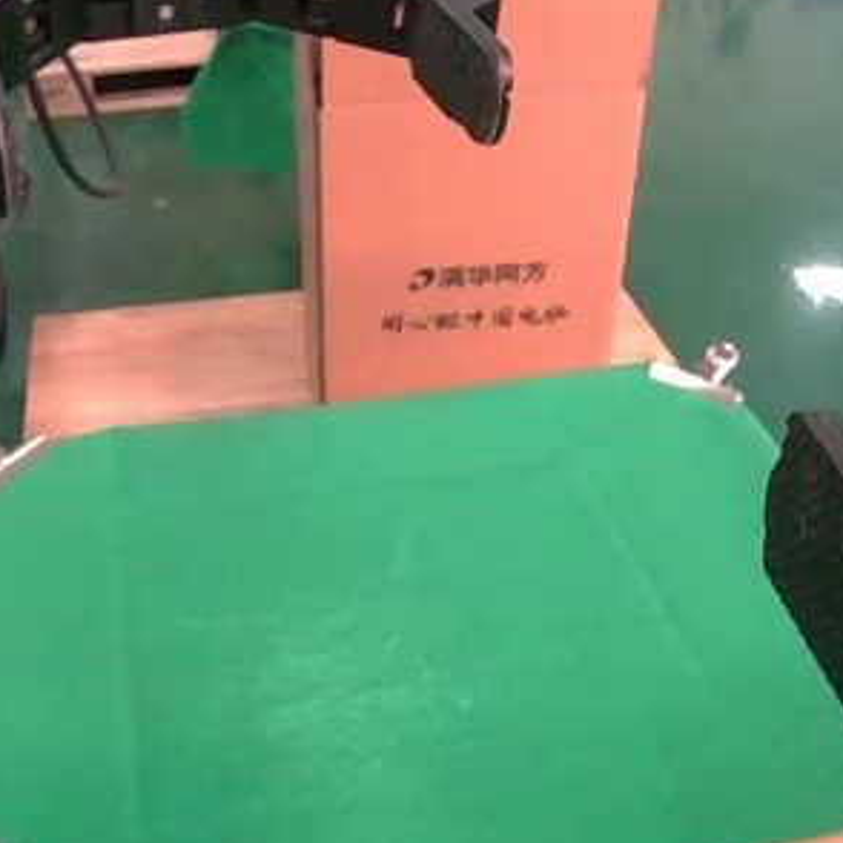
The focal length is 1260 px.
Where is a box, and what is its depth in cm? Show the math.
Pixel: (463, 233)
Edge pixels: (311, 161), (638, 147)
Span in pixels = sqrt((638 - 311)^2 + (161 - 147)^2) = 327 px
Real span: about 37.9 cm
Depth = focal length * real span / span in pixels = 1260 * 37.9 / 327 = 146.0 cm
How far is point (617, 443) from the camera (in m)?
0.903
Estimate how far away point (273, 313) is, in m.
2.192
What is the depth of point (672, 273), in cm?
217.9
